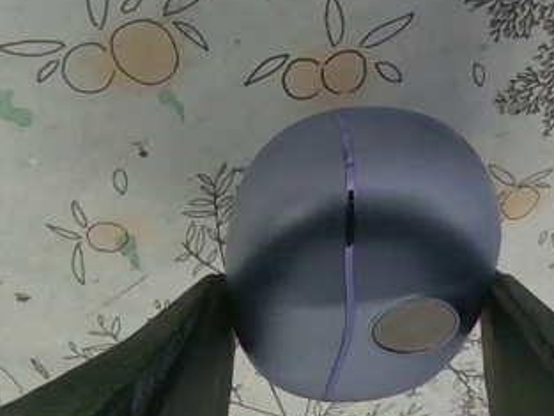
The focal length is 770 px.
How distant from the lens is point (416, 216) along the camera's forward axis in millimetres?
121

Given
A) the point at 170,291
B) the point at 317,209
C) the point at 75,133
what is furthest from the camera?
the point at 170,291

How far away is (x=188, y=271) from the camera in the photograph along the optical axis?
171 mm

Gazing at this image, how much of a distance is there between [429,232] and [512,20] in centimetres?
5.0

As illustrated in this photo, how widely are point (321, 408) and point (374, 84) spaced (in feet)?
0.347

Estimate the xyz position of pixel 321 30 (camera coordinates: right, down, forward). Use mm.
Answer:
(8, -32, 138)

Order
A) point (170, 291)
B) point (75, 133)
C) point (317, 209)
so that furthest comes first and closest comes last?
point (170, 291), point (75, 133), point (317, 209)

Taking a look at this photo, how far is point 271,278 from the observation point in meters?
0.128

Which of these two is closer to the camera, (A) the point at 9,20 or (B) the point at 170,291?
(A) the point at 9,20

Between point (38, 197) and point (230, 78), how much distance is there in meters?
0.044

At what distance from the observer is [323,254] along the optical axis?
123 millimetres

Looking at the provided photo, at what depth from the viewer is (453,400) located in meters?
0.229

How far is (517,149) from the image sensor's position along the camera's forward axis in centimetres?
16.6

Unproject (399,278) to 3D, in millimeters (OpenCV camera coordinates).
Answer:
(20, 12, 125)

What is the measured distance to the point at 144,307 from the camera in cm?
17.6

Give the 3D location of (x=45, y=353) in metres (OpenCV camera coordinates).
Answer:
(-0.051, 0.032, 0.179)

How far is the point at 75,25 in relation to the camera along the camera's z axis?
0.129 meters

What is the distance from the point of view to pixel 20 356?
7.00 inches

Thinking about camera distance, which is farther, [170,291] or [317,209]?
[170,291]

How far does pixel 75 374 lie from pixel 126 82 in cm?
5.8

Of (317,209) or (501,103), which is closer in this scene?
(317,209)

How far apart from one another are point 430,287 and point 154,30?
6.4 centimetres

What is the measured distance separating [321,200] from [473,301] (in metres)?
0.035
